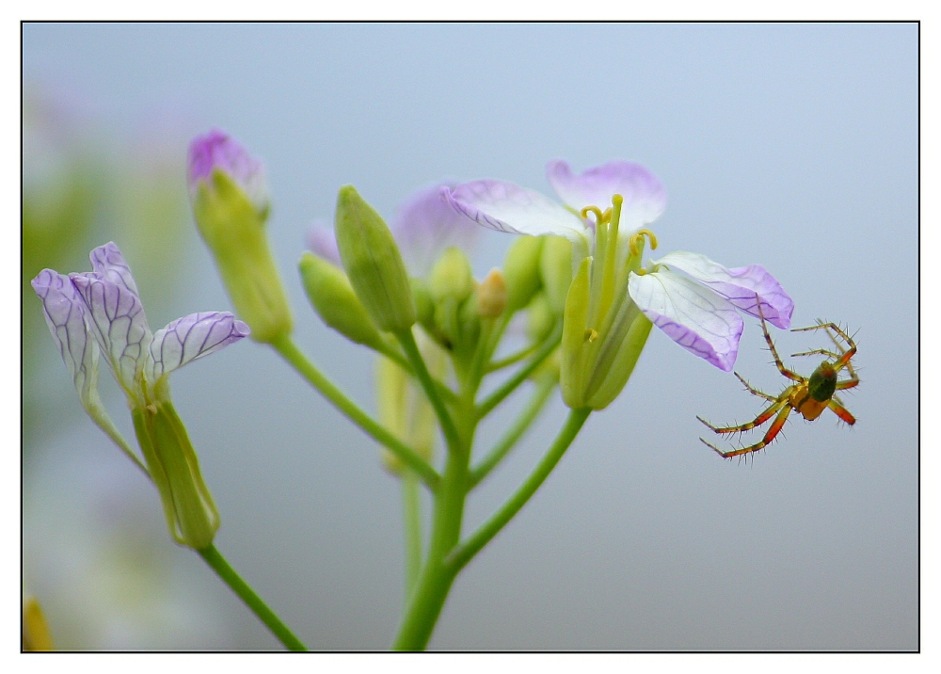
Q: From this vantage point, how far off is the purple veined petal at column 513, row 210?
A: 71 mm.
Q: From this vantage point, how far off is the unopened flower bud at column 238, row 231?
A: 82 mm.
Q: From this vantage point, how far off is the green and orange spider at column 802, row 390?
A: 76 mm.
Q: From this vantage point, how far off is the thin green stalk at column 434, row 563?
A: 74 mm.
